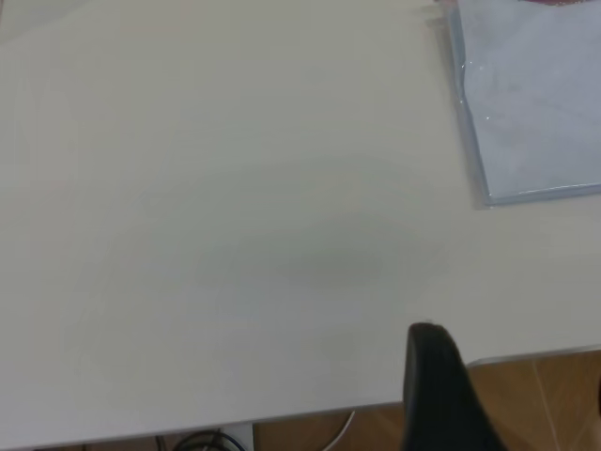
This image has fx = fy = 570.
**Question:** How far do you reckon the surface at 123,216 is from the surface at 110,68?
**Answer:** 0.17 meters

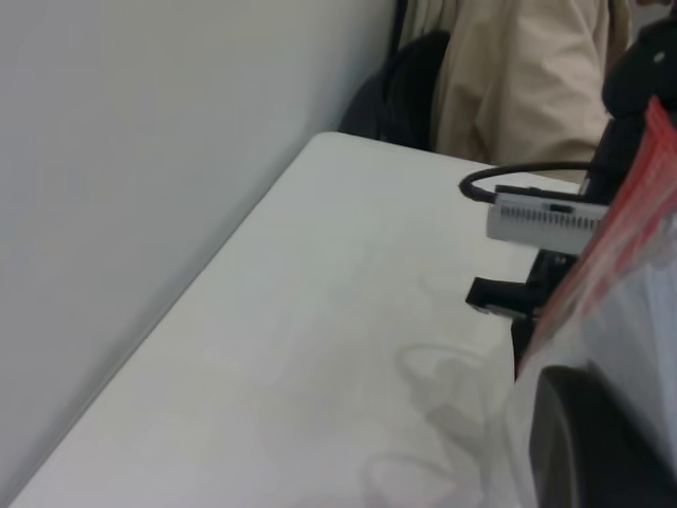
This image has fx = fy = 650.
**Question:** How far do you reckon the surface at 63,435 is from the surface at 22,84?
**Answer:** 0.21 meters

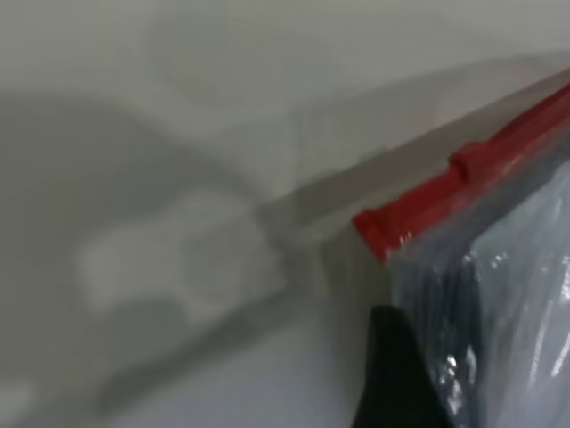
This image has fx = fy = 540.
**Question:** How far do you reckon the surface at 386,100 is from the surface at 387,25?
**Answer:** 0.02 meters

